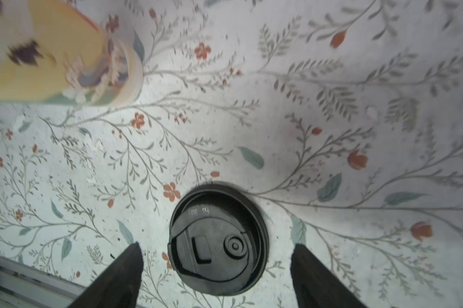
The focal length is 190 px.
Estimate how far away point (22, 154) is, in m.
0.26
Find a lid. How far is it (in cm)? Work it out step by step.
Position in the image: (217, 241)
Edges: (169, 234), (268, 244)
Size in the image = sqrt((268 - 169)^2 + (244 - 234)^2) = 100 px
Real size ≈ 8.4 cm
Depth = focal length * real size / size in the image = 190 * 8.4 / 100 = 16.0 cm
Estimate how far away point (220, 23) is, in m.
0.16
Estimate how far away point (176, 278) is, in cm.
19.2
